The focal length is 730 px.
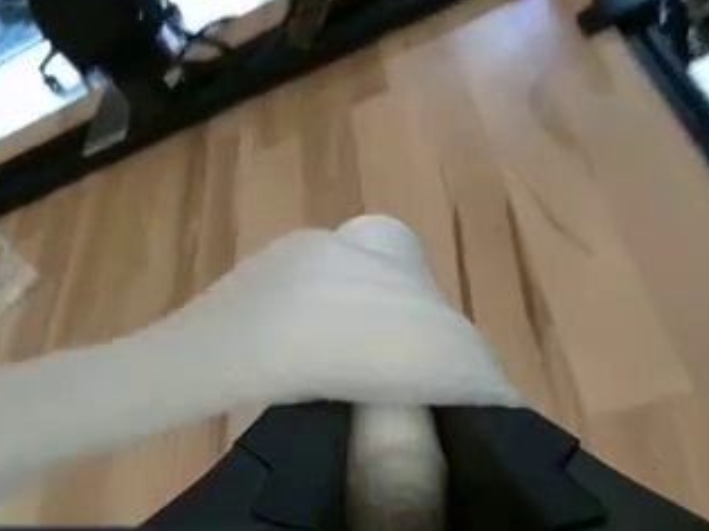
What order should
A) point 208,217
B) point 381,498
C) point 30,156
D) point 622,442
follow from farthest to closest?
point 30,156 > point 208,217 > point 622,442 > point 381,498

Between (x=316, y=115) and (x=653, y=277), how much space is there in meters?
0.309

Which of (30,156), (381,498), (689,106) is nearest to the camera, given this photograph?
(381,498)

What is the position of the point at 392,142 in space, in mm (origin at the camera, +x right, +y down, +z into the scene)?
(26, -85, 513)

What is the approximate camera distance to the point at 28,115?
295.1 centimetres

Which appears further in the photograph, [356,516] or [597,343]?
[597,343]

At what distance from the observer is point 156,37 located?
628 millimetres

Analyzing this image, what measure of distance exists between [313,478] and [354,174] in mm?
447

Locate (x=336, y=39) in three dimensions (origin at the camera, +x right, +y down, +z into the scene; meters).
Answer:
(-0.016, -0.190, 0.612)

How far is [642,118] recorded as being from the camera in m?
0.427

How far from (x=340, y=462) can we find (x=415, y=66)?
0.521 m

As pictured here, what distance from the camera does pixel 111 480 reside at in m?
0.417

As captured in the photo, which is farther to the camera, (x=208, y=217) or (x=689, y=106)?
(x=208, y=217)

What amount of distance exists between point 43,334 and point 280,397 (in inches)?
19.97

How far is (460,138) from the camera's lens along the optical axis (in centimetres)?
48.5

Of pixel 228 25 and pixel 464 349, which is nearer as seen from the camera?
pixel 464 349

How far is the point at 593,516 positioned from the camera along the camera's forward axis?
0.062 m

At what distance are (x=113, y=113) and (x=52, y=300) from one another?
21.4cm

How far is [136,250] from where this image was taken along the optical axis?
565 millimetres

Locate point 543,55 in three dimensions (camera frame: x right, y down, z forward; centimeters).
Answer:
(12.7, -14.3, 50.5)

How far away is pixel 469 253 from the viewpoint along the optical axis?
0.415 m

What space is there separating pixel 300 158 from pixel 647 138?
0.797ft

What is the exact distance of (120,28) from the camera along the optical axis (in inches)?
22.81
